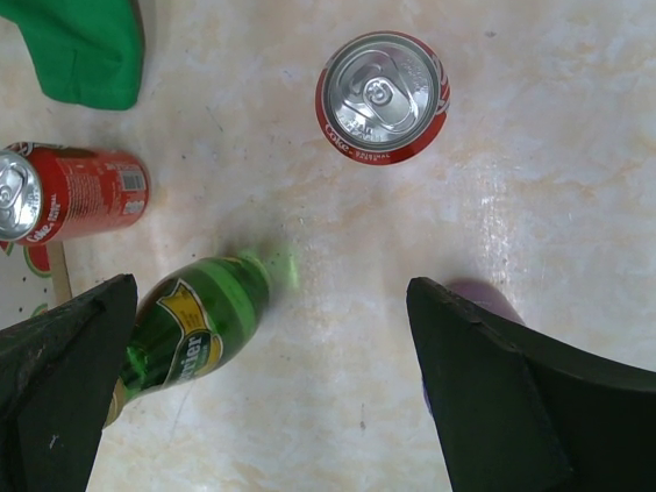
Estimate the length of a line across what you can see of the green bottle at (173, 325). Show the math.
Actual size ≈ 5.4 cm
Endpoints: (155, 288), (199, 375)
Size in pixels = √((199 - 155)² + (375 - 288)²) = 97 px
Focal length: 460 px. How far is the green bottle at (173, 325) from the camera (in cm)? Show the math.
Distance from the camera = focal length × actual size / size in pixels = 460 × 5.4 / 97 = 25.6 cm
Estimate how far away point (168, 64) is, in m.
0.357
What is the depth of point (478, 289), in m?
0.297
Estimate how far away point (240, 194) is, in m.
0.353
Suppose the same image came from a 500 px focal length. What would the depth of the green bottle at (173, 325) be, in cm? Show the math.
Distance from the camera = focal length × actual size / size in pixels = 500 × 5.4 / 97 = 27.8 cm
